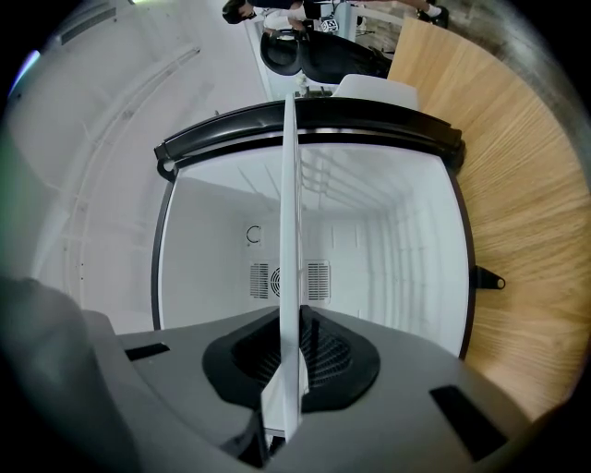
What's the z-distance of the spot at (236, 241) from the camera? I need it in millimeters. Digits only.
320
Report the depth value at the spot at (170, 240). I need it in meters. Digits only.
0.159
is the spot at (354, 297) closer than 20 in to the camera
yes
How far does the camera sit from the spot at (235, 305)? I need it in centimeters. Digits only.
29.0
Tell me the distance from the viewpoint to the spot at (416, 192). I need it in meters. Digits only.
0.190
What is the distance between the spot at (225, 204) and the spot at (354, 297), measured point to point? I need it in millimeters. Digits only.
352
